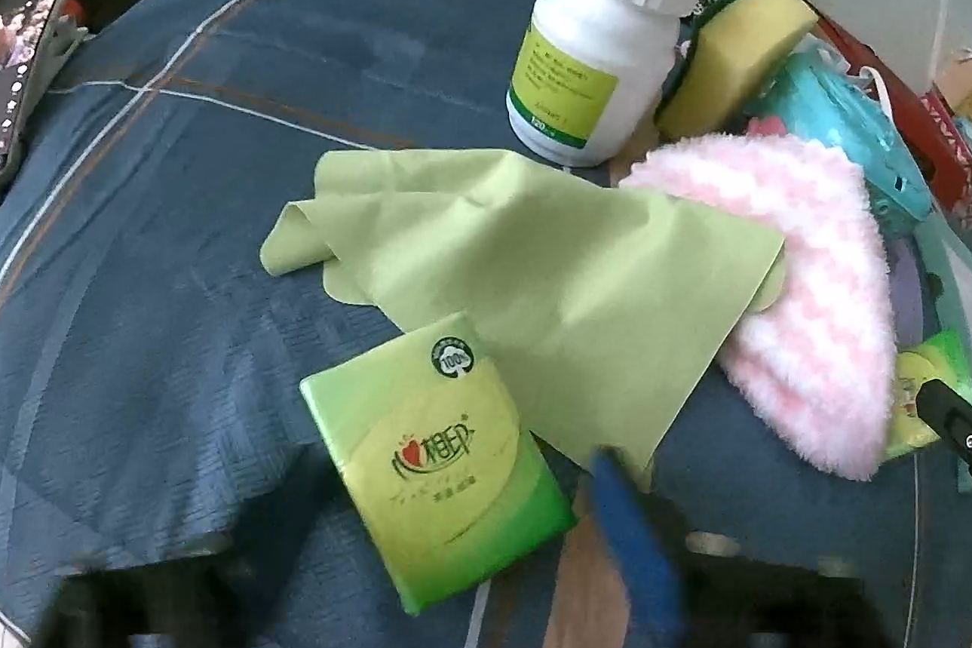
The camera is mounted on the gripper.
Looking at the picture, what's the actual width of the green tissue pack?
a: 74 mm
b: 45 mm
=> b
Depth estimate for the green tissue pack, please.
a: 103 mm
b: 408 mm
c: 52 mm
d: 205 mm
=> a
